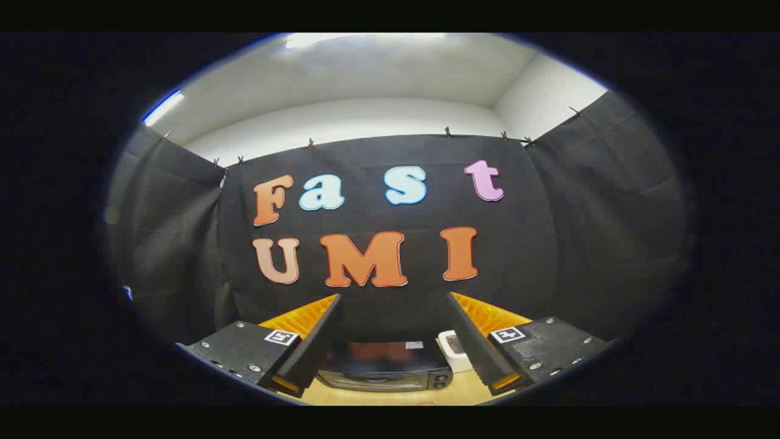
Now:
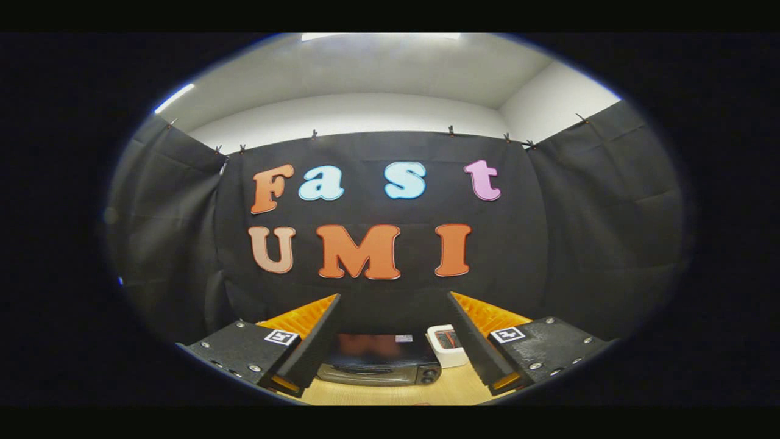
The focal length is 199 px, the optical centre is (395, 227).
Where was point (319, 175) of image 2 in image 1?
[319, 185]
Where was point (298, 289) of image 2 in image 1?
[306, 298]
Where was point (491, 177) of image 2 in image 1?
[492, 177]
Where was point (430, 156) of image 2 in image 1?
[429, 159]
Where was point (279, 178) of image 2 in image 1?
[279, 189]
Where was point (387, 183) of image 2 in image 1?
[388, 189]
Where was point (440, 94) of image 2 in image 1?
[434, 97]
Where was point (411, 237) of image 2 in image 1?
[416, 242]
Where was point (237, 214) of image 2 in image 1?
[240, 226]
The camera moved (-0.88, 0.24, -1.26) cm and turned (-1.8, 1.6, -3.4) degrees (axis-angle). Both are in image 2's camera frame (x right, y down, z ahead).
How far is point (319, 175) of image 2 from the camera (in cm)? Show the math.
Match in image 1: (319, 185)
Lens distortion: too large to triangulate
Estimated depth: about 98.6 cm
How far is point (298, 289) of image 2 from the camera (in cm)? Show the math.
Match in image 1: (306, 298)
Lens distortion: too large to triangulate
Estimated depth: about 90.7 cm
